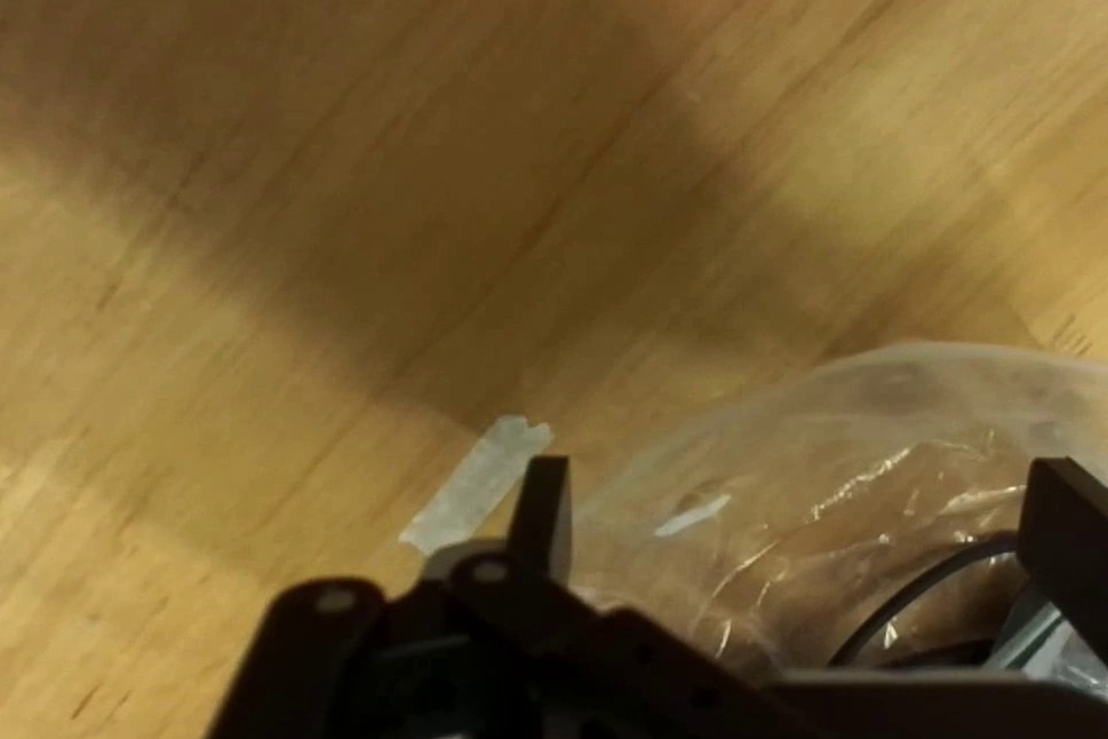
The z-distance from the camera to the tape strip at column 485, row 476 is 19.0 cm.
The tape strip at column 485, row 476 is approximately 1.3 cm in width.
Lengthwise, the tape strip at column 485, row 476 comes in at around 4.0 cm.
